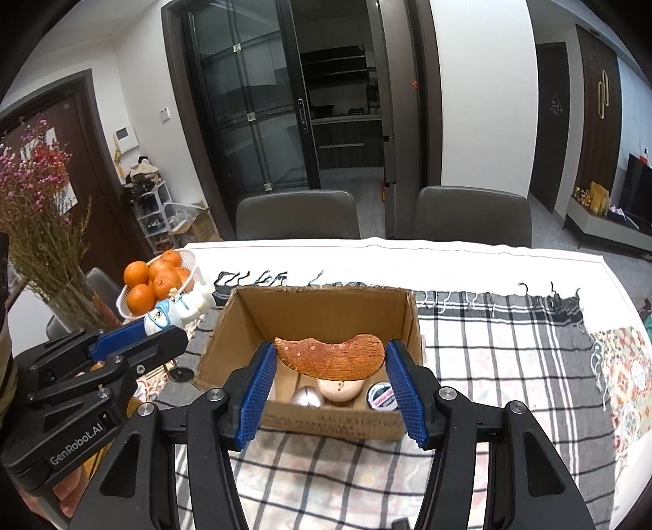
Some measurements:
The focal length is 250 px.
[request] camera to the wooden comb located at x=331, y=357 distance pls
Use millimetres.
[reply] Close to 114 mm.
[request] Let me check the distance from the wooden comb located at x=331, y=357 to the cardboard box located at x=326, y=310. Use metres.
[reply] Around 0.211 m.
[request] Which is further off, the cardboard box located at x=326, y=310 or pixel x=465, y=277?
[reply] Pixel x=465, y=277, it's more distant.
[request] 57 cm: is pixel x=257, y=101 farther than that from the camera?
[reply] yes
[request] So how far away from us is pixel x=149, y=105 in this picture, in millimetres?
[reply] 1076 mm from the camera.
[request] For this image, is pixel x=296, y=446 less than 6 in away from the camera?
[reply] no
